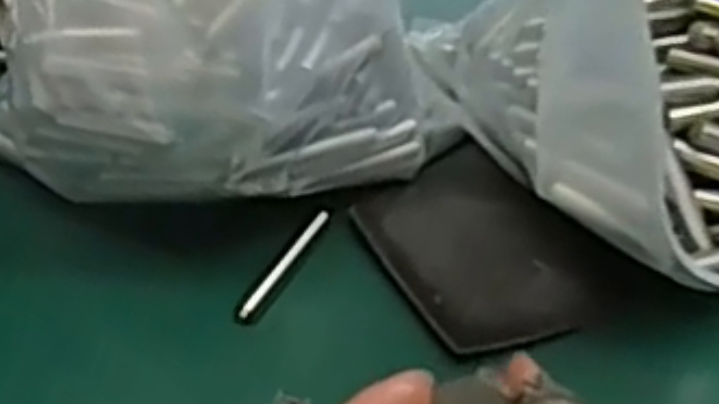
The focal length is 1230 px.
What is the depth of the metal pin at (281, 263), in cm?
40.4
